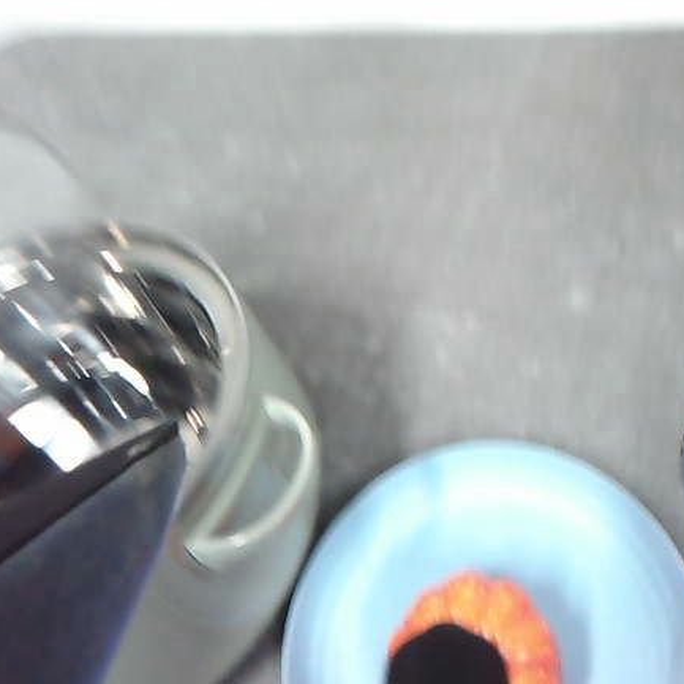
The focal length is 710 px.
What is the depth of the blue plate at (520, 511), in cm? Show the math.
True size: about 18.8 cm
Opposite edges: (310, 562), (681, 562)
Size in pixels = 681 - 310 = 371 px
Distance from the camera = focal length * true size / size in pixels = 710 * 18.8 / 371 = 36.0 cm
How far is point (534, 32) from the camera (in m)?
0.713
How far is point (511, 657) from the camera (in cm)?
30.2
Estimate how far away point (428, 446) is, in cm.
43.7
